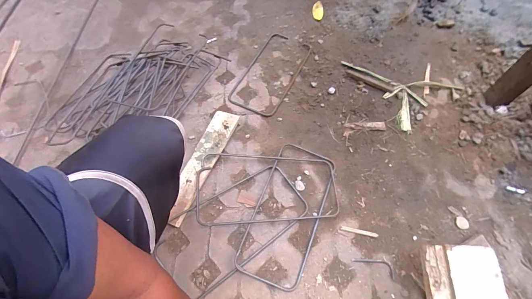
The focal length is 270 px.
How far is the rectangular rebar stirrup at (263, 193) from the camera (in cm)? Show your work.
Edge pixels: (196, 183), (337, 187)
Actual span ≈ 36.5 cm
Span in pixels = √((337 - 196)² + (187 - 183)²) = 141 px
Depth = focal length × actual span / span in pixels = 270 × 36.5 / 141 = 69.9 cm
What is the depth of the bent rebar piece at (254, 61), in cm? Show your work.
Edge pixels: (288, 37), (244, 109)
Actual span ≈ 28.6 cm
Span in pixels = √((288 - 244)² + (109 - 37)²) = 84 px
Depth = focal length × actual span / span in pixels = 270 × 28.6 / 84 = 91.9 cm
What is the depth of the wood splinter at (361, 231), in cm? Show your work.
Edge pixels: (339, 227), (378, 236)
Actual span ≈ 9.8 cm
Span in pixels = √((378 - 339)² + (236 - 227)²) = 40 px
Depth = focal length × actual span / span in pixels = 270 × 9.8 / 40 = 66.2 cm
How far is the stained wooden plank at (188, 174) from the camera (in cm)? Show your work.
Edge pixels: (231, 113), (168, 224)
Actual span ≈ 35.0 cm
Span in pixels = √((231 - 168)² + (224 - 113)²) = 128 px
Depth = focal length × actual span / span in pixels = 270 × 35.0 / 128 = 73.8 cm
